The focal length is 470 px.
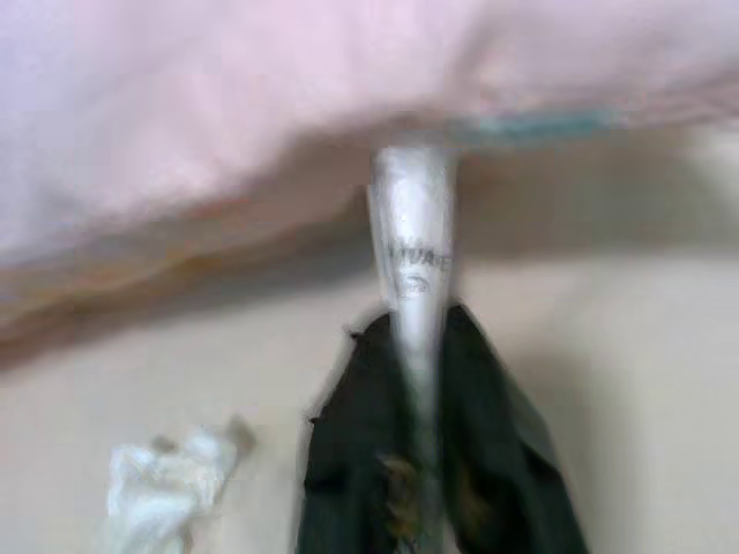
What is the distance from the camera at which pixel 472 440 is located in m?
0.07

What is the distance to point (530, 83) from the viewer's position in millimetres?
80

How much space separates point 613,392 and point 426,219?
0.09m

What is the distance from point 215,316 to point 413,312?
13.6cm

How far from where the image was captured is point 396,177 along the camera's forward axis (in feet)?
0.28

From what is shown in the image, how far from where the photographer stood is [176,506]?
0.541 feet

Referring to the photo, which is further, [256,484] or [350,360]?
[256,484]

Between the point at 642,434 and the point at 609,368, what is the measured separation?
0.02m

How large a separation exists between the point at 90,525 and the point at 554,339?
0.585 feet

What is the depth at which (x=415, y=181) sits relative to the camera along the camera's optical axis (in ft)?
0.28

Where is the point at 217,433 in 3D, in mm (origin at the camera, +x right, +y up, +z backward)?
(-56, -59, -173)

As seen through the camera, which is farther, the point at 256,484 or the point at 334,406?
the point at 256,484

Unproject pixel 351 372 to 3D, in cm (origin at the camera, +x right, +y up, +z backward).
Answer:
(-0.3, -1.6, -7.5)

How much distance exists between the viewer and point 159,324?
0.672 feet

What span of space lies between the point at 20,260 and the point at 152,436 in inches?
3.20

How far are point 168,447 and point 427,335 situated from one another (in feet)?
0.46

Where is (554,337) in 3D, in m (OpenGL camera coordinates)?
(0.059, -0.021, -0.151)

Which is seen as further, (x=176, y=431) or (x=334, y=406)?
(x=176, y=431)

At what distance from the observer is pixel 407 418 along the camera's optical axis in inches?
3.03

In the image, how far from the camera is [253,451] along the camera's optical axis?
0.17 meters

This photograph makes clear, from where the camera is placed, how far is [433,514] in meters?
0.08
